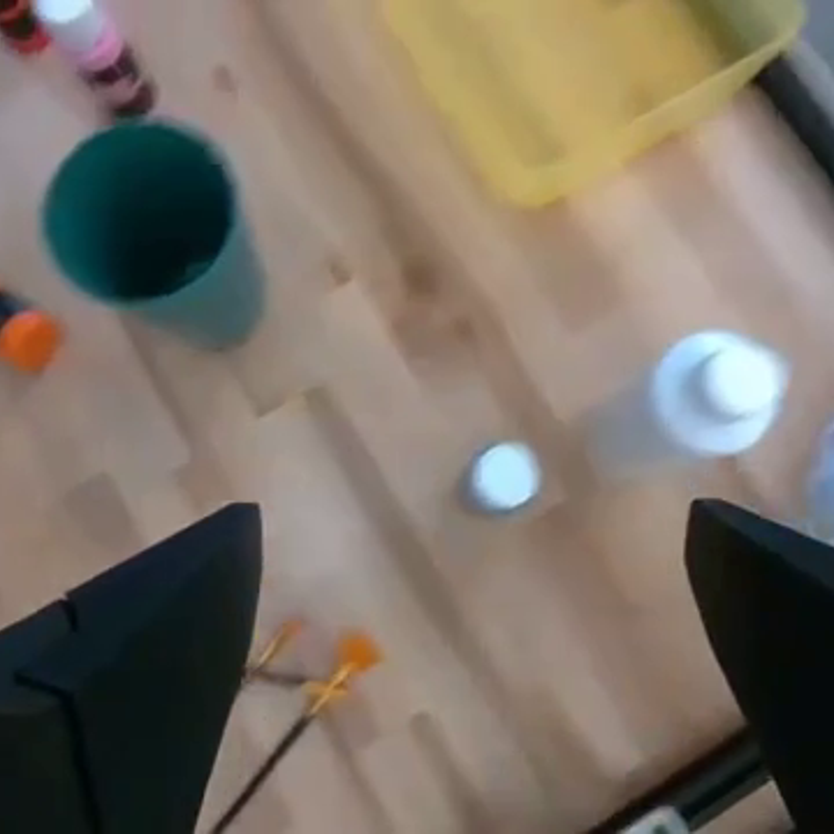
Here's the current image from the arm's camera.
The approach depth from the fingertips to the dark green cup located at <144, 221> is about 302 mm.
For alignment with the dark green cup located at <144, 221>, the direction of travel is left.
